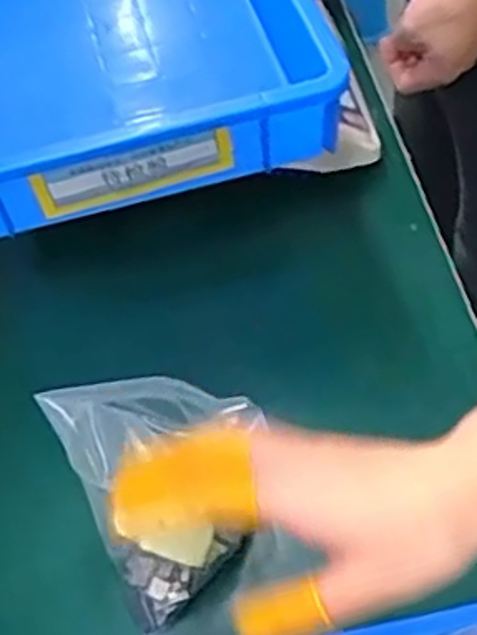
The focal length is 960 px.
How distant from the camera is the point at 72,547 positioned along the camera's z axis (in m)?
0.645

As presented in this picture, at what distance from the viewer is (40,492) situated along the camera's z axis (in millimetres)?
666

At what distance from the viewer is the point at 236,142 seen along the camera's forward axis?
61.9 cm

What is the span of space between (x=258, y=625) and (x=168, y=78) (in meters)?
0.460

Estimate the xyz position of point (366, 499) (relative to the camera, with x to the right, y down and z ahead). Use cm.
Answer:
(5.3, 7.5, 40.3)

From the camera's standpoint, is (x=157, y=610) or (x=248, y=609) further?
(x=157, y=610)

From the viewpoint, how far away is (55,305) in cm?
74.5

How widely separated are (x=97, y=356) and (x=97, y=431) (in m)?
0.191

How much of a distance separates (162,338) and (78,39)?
0.255 meters

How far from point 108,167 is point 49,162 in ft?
0.138

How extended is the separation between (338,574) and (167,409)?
0.185 m

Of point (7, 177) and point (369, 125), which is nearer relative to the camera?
point (7, 177)

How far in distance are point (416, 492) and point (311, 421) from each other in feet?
1.105

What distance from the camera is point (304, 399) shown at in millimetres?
738

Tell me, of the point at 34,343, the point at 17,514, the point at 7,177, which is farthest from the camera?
the point at 34,343

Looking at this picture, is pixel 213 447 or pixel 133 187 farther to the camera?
pixel 133 187

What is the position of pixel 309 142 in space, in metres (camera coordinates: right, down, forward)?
(0.047, -0.117, 0.637)

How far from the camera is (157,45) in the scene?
0.769 meters

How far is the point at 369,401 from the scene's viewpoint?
0.734 meters

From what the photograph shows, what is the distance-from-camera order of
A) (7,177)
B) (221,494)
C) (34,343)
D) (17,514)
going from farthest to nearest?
1. (34,343)
2. (17,514)
3. (7,177)
4. (221,494)

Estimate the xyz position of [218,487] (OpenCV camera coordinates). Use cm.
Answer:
(-0.9, 7.3, 41.8)

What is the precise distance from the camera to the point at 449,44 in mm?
729

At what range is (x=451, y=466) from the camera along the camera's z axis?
1.334ft
